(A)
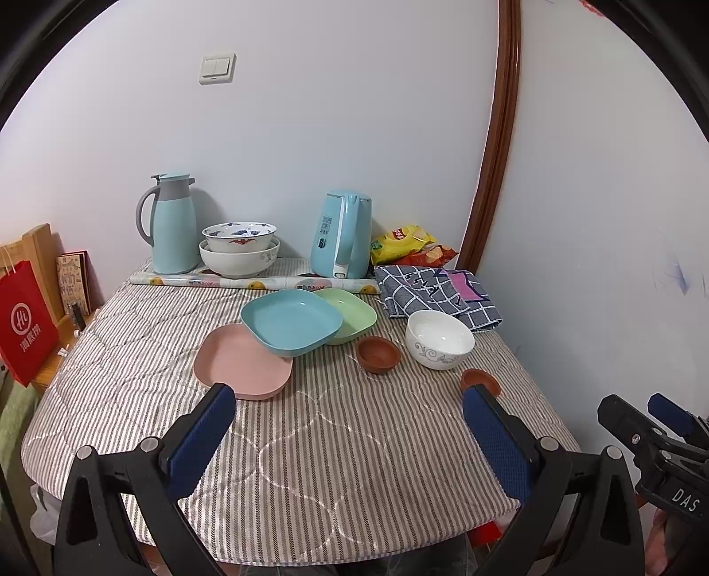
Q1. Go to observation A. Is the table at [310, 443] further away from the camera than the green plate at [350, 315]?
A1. No

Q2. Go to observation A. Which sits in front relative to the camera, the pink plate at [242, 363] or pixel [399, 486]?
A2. Pixel [399, 486]

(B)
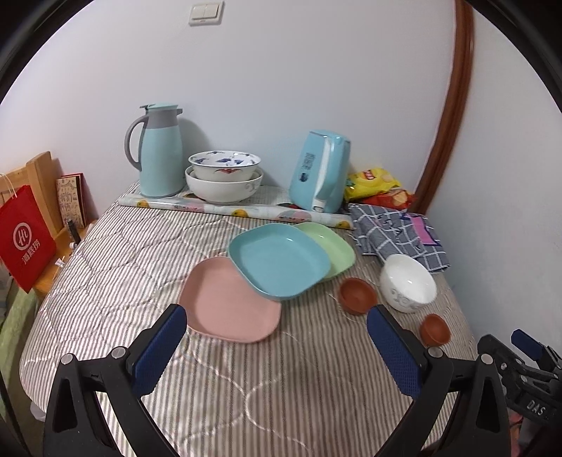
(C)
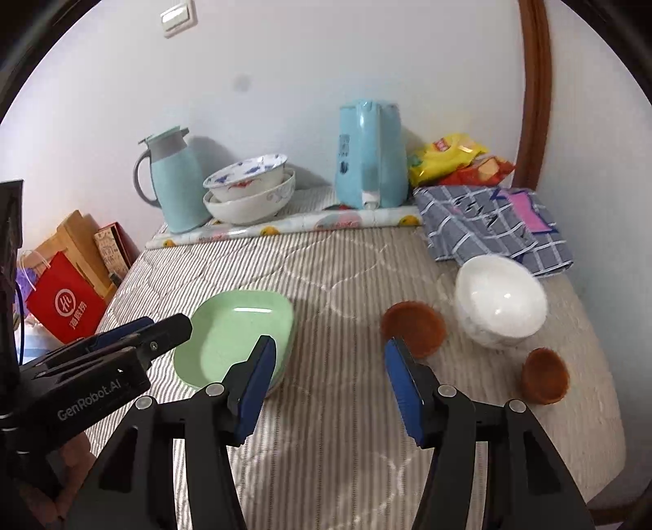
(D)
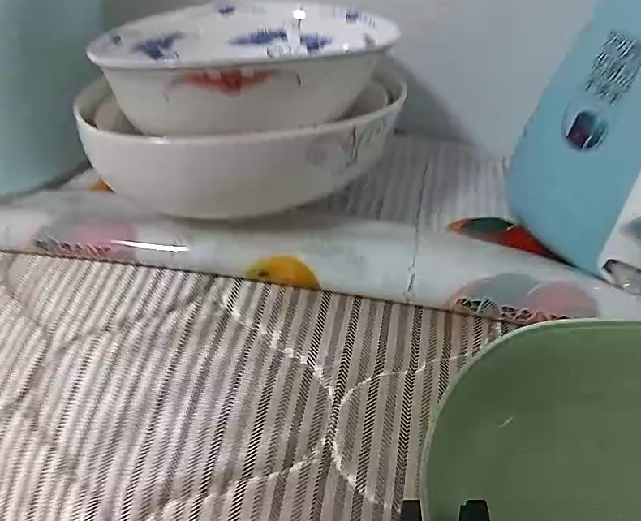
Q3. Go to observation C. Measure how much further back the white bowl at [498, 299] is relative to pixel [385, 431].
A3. 6.0 centimeters

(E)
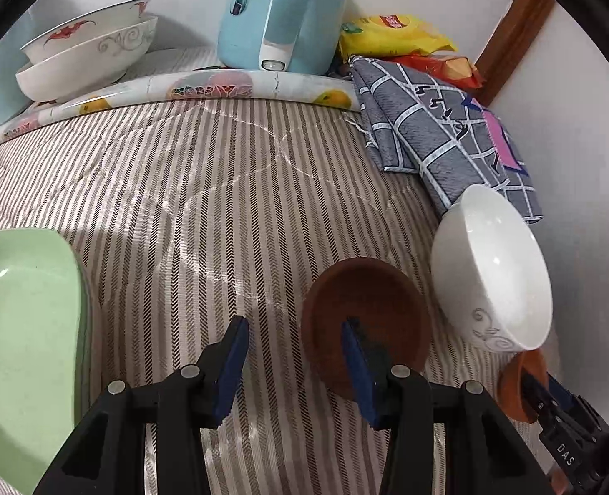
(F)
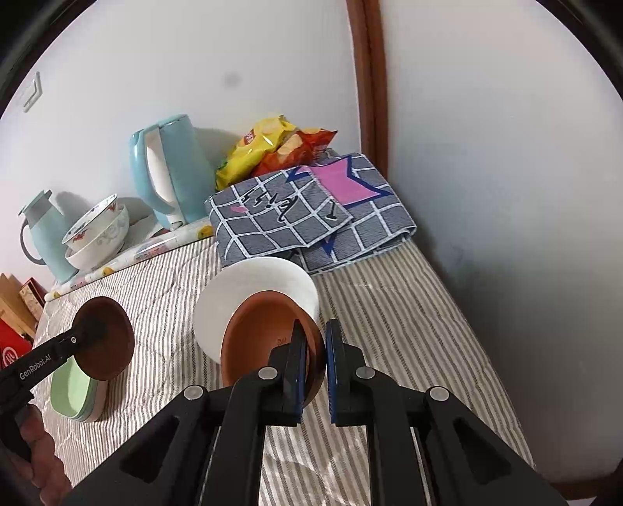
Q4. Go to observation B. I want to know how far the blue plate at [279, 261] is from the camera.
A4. 34.5 centimeters

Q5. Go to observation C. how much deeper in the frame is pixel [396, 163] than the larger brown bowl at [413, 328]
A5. 13.0 centimeters

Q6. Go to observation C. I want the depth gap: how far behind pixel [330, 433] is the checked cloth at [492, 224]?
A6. 12.8 centimeters

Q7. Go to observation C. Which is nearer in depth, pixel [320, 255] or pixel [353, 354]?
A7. Pixel [353, 354]

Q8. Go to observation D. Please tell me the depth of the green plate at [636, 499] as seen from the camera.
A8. 11.7 centimeters

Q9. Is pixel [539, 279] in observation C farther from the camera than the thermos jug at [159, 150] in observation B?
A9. No

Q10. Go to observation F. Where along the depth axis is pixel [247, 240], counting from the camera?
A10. 26.5 centimeters

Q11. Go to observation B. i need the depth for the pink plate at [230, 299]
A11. 31.1 centimeters

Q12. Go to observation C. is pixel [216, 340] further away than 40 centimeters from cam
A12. No

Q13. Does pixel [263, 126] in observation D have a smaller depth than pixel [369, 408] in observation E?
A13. No

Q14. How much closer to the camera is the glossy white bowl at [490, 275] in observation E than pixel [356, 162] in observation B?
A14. 43.9 centimeters

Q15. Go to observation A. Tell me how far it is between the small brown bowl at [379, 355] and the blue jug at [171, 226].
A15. 52.5 centimeters

